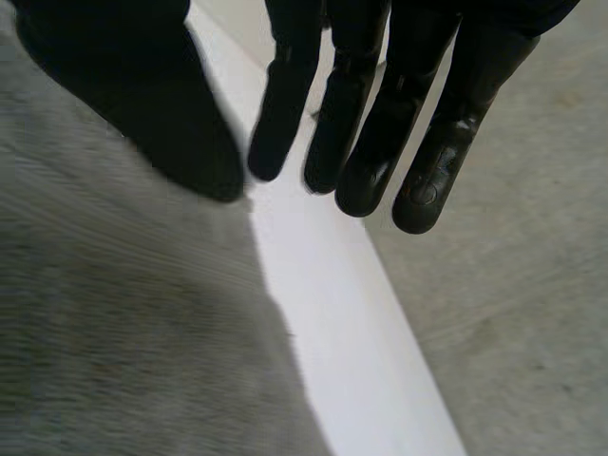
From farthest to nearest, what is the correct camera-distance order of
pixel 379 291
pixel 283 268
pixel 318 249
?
pixel 379 291 → pixel 318 249 → pixel 283 268

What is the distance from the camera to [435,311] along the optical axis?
63.5cm

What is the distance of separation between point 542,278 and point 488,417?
22.4 centimetres

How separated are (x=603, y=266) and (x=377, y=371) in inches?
14.73

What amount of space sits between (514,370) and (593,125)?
1.319 ft

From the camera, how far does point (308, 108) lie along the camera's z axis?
878 mm

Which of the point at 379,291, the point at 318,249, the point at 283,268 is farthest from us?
the point at 379,291

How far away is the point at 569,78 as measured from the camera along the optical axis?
0.62 m

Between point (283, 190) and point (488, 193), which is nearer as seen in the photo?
point (283, 190)

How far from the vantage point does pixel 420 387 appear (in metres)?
0.53

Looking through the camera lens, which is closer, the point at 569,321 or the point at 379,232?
the point at 569,321

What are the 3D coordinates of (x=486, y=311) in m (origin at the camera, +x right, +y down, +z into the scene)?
(0.297, 0.137, 0.593)

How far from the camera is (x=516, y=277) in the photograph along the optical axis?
58.3 cm

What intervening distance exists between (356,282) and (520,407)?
29.8cm

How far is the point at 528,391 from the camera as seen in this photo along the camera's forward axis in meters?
0.54

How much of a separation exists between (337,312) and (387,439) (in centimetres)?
13.4

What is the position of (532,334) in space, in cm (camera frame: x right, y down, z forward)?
(34.5, 16.4, 55.1)

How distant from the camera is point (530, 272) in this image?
57.5 cm

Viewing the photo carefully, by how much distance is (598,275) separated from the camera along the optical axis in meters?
0.53

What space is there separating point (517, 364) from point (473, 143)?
1.241ft

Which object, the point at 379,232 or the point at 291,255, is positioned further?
the point at 379,232

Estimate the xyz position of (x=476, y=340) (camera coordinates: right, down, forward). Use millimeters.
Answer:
(279, 183, 590)

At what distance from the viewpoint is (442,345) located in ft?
2.02
